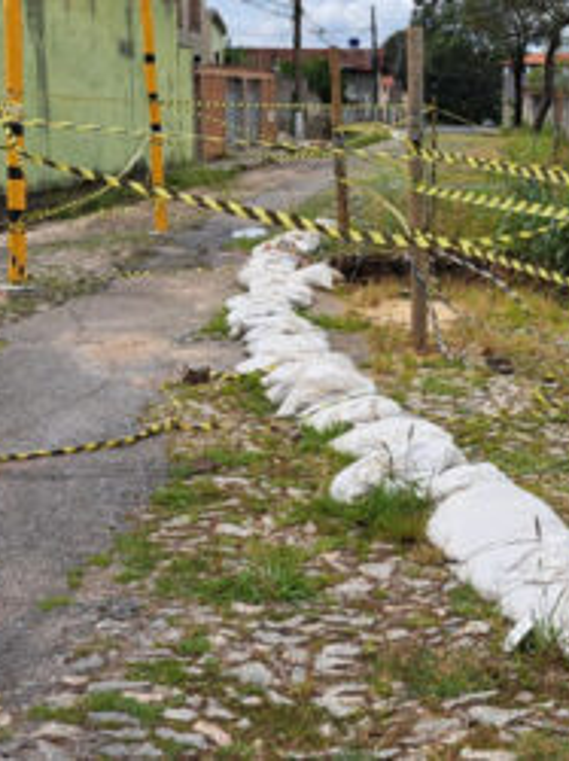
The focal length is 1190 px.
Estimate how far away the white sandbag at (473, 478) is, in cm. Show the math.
Opposite edges: (426, 494), (506, 474)
Physical size ≈ 31.1 cm
Size in the image = √((506 - 426)² + (494 - 474)²) = 82 px
Depth = focal length · physical size / size in the image = 1190 · 31.1 / 82 = 451.3 cm
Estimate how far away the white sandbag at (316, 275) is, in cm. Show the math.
Opposite edges: (297, 275), (341, 275)
Physical size ≈ 34.5 cm
Size in the image = 341 - 297 = 44 px
Depth = focal length · physical size / size in the image = 1190 · 34.5 / 44 = 933.1 cm
